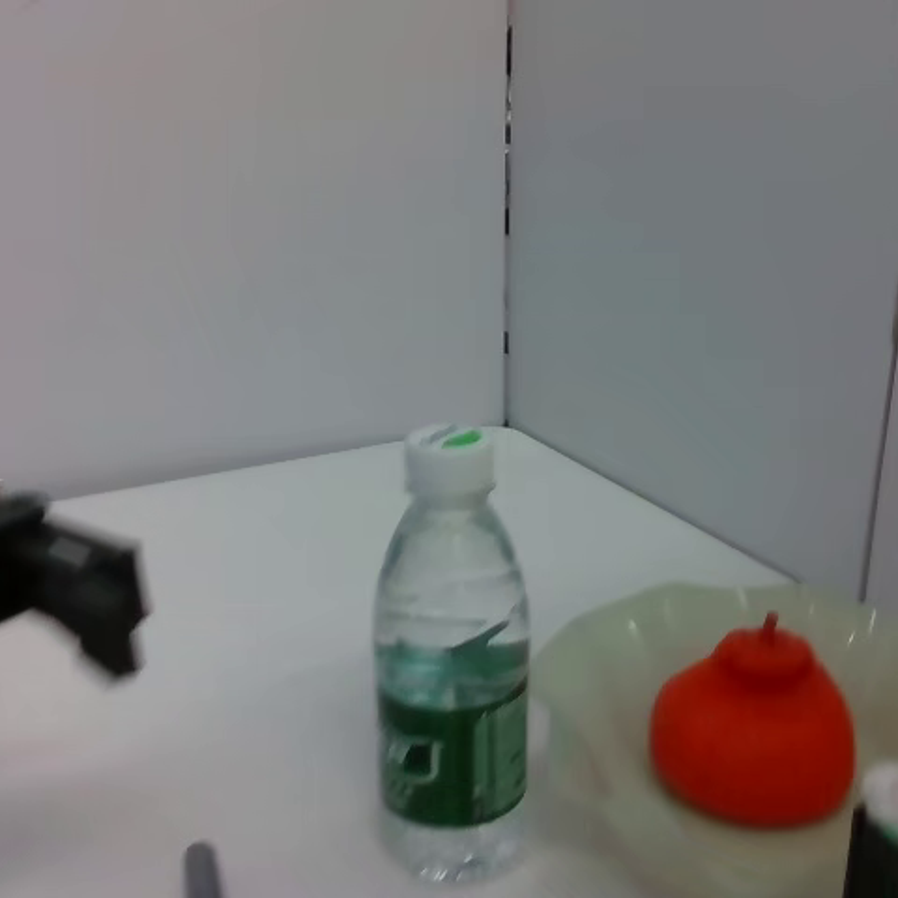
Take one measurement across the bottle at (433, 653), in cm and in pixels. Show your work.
Real span ≈ 5.8 cm
Edge pixels: (375, 653), (528, 653)
Span in pixels = 528 - 375 = 153 px
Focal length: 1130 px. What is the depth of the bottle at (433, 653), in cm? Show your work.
Depth = focal length · real span / span in pixels = 1130 · 5.8 / 153 = 42.8 cm
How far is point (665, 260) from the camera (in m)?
0.761
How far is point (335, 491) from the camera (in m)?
0.841
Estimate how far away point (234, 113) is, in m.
0.784
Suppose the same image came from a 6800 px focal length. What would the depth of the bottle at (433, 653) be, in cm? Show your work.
Depth = focal length · real span / span in pixels = 6800 · 5.8 / 153 = 257.8 cm
